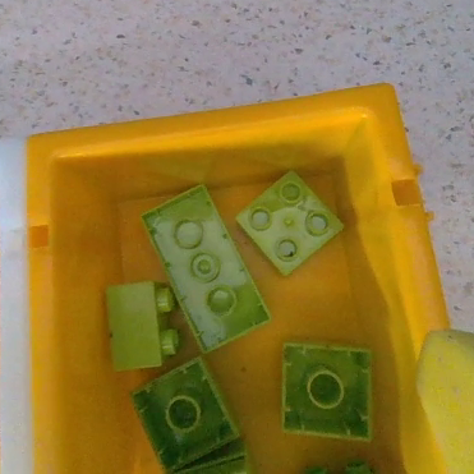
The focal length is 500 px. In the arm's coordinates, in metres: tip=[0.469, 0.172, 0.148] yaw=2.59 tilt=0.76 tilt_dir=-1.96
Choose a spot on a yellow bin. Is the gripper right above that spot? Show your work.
Yellow bin: at (369, 291)
Where the gripper would land: (223, 337)
Error right in the image ≈ 0.054 m
Error up in the image ≈ 0.016 m
Image right, in the arm's axes = (cos(yaw), sin(yaw)) = (cos(2.59), sin(2.59)) = (-0.852, 0.524)
Image up, in the arm's axes = (-sin(yaw), cos(yaw)) = (-0.524, -0.852)
Move = error right × image right + error up × image up = 0.054 × (-0.852, 0.524) + 0.016 × (-0.524, -0.852) = (-0.054, 0.015) m
New position = tip + move = (0.469, 0.172) + (-0.054, 0.015) = (0.415, 0.187) m
Distance to move = √((-0.054)² + 0.015²) = 0.056 m
Lined up (within 0.02 m)? 0.056 ≥ 0.02, so no
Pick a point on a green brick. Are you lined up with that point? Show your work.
Green brick: at (327, 378)
Where the gripper would land: (223, 337)
Error right in the image ≈ 0.039 m
Error up in the image ≈ -0.015 m
Image right, in the arm's axes = (cos(yaw), sin(yaw)) = (cos(2.59), sin(2.59)) = (-0.852, 0.524)
Image up, in the arm's axes = (-sin(yaw), cos(yaw)) = (-0.524, -0.852)
Move = error right × image right + error up × image up = 0.039 × (-0.852, 0.524) + (-0.015) × (-0.524, -0.852) = (-0.025, 0.033) m
New position = tip + move = (0.469, 0.172) + (-0.025, 0.033) = (0.444, 0.205) m
Distance to move = √((-0.025)² + 0.033²) = 0.041 m
Lined up (within 0.02 m)? 0.041 ≥ 0.02, so no
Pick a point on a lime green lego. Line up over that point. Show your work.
Lime green lego: at (216, 291)
Where the gripper would land: (223, 337)
Error right in the image ≈ -0.002 m
Error up in the image ≈ 0.017 m
Image right, in the arm's axes = (cos(yaw), sin(yaw)) = (cos(2.59), sin(2.59)) = (-0.852, 0.524)
Image up, in the arm's axes = (-sin(yaw), cos(yaw)) = (-0.524, -0.852)
Move = error right × image right + error up × image up = -0.002 × (-0.852, 0.524) + 0.017 × (-0.524, -0.852) = (-0.007, -0.016) m
New position = tip + move = (0.469, 0.172) + (-0.007, -0.016) = (0.462, 0.156) m
Distance to move = √((-0.007)² + (-0.016)²) = 0.017 m
Already lined up (within 0.02 m)? 0.017 < 0.02, so yes
